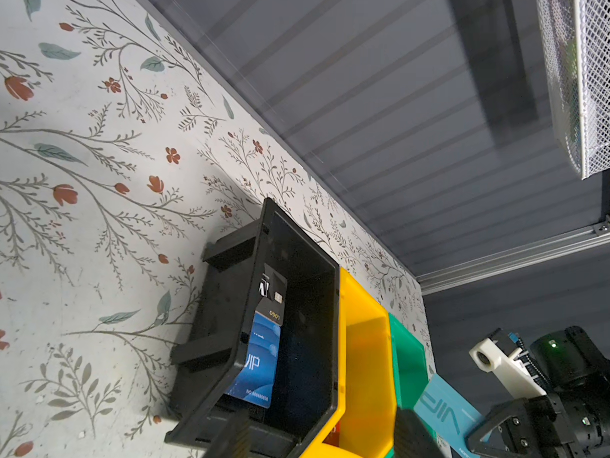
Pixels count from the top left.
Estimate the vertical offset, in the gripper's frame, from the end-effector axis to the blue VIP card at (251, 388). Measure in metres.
down by 0.153 metres
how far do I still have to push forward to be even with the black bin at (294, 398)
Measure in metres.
0.150 metres
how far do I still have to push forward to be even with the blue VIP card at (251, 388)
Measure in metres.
0.143 metres
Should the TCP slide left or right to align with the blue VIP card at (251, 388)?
left
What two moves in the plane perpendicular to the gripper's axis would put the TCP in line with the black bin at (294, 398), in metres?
left by 0.022 metres, down by 0.174 metres
